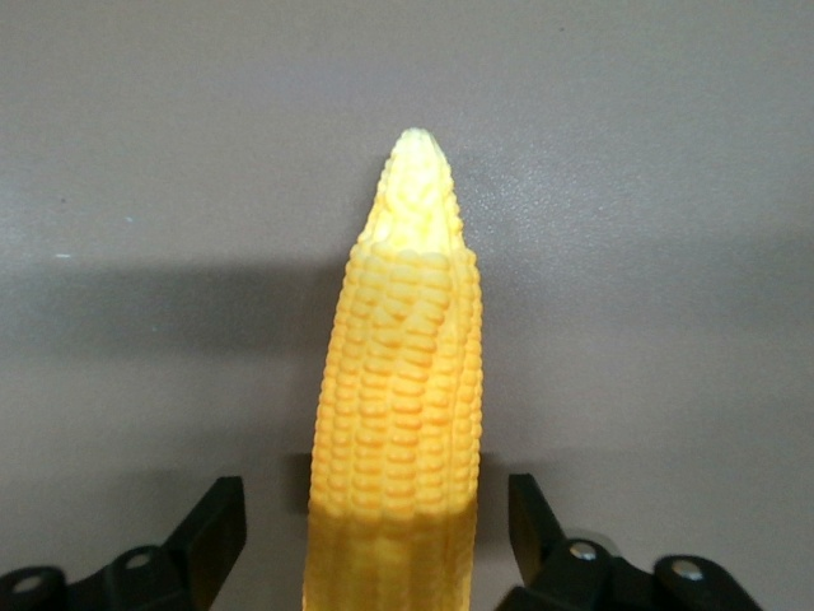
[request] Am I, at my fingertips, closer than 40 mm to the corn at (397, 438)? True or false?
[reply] False.
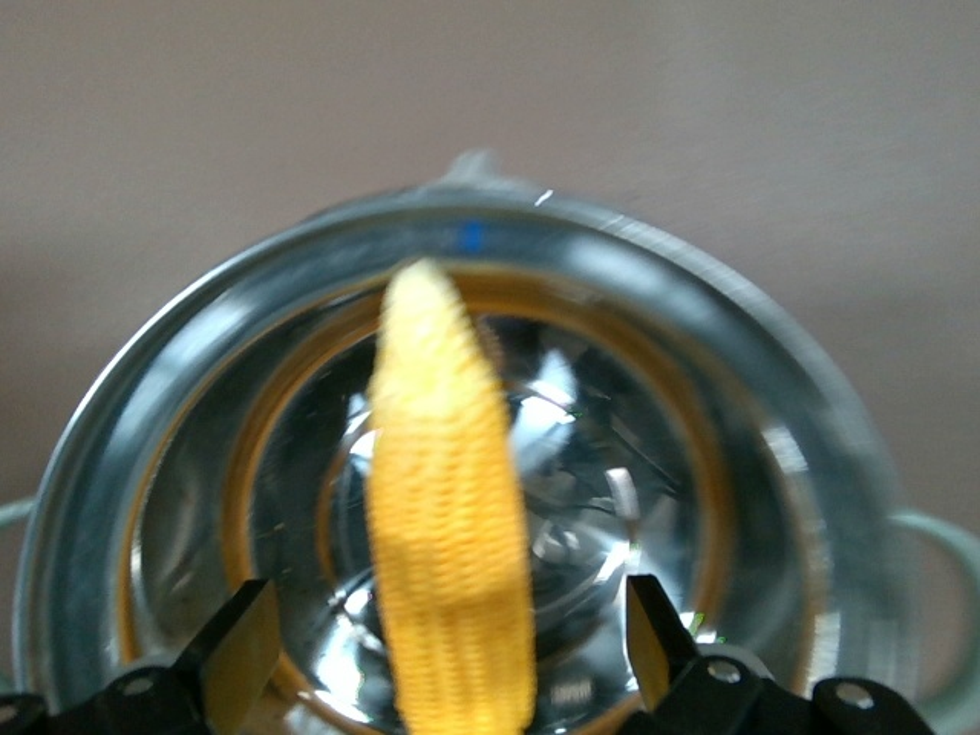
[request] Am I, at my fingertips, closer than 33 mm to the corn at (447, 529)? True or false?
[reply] True.
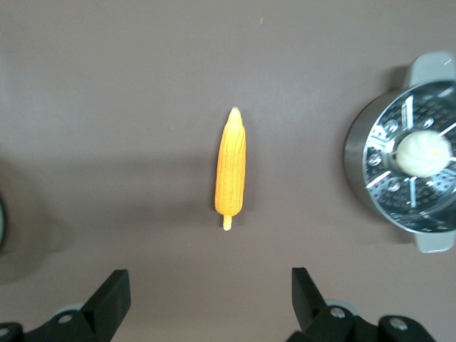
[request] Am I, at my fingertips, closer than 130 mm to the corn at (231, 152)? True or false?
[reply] False.
